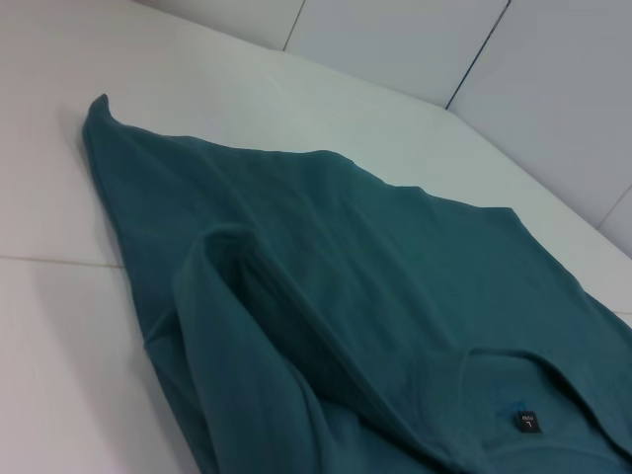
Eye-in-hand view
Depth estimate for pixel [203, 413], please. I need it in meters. Pixel [203, 413] sits about 0.270 m away.
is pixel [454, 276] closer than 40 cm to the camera No.
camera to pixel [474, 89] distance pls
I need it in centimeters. Estimated at 112.4 cm.
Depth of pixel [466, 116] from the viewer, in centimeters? Pixel [466, 116] sits about 113.4 cm away.
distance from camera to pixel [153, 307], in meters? Estimated at 0.324 m.
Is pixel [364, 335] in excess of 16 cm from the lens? Yes.
